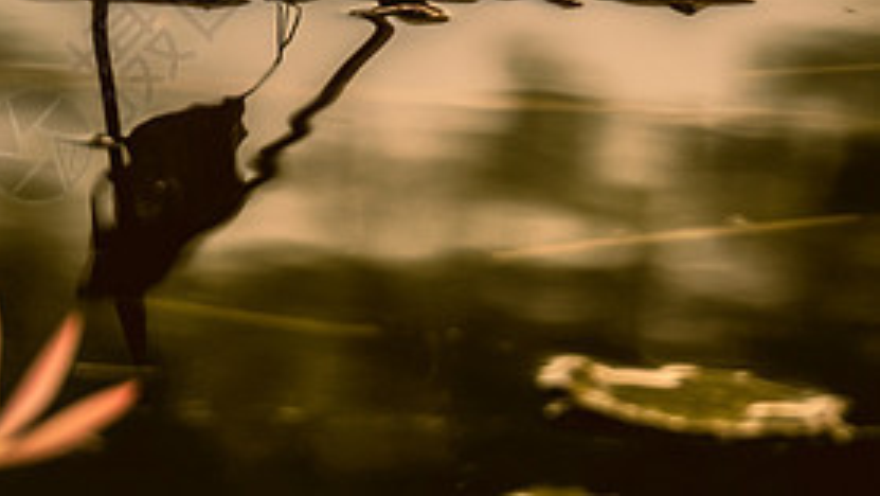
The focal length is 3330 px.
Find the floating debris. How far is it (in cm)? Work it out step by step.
Location: (694, 399)
Endpoints: (538, 379), (852, 427)
Span in pixels = sqrt((852 - 538)**2 + (427 - 379)**2) = 318 px
True span ~ 11.0 cm
Depth = focal length * true span / span in pixels = 3330 * 11.0 / 318 = 115.2 cm
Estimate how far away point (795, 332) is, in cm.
121.7
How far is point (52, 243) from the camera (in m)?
1.267
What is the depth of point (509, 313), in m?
1.225
